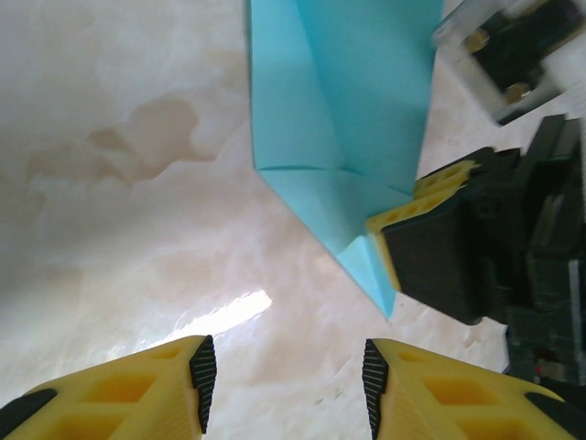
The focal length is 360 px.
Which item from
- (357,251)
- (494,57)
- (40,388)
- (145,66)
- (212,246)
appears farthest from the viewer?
(357,251)

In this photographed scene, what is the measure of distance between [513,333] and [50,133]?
166 millimetres

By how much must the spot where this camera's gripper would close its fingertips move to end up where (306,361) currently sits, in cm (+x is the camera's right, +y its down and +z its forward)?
(0.9, 3.8, 9.5)

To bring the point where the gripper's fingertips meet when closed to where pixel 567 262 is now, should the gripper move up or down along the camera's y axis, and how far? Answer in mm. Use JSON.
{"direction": "up", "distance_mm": 23}

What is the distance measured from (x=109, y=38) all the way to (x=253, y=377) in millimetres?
150

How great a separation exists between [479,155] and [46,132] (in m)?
0.174

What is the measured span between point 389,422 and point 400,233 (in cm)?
9.1

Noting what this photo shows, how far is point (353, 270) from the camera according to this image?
0.206 metres

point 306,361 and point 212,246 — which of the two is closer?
point 212,246

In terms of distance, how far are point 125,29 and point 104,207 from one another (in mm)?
62

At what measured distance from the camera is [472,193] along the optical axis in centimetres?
13.3

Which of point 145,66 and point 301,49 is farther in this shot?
point 301,49

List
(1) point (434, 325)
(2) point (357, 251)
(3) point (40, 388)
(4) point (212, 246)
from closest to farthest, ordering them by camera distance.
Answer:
(3) point (40, 388) → (4) point (212, 246) → (2) point (357, 251) → (1) point (434, 325)

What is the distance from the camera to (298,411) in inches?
7.44

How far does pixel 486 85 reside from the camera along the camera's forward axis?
0.365 ft

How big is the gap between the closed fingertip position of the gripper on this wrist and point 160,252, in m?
0.069

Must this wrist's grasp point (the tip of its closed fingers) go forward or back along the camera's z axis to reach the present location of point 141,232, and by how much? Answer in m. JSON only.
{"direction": "forward", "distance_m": 0.038}

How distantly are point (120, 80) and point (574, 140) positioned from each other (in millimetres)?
170

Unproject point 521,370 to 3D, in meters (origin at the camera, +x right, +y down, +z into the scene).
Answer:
(0.087, 0.055, 0.132)

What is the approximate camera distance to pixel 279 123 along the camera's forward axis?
6.57 inches

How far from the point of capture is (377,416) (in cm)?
8.4

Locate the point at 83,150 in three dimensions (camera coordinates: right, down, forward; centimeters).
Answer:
(-6.7, -2.4, 11.8)

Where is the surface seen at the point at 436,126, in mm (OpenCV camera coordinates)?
(104, -67, 251)

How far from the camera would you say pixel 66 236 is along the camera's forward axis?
117 millimetres

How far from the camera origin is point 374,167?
0.186 metres

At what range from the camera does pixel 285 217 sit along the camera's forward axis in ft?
0.568

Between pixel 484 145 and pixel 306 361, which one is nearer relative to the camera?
pixel 306 361
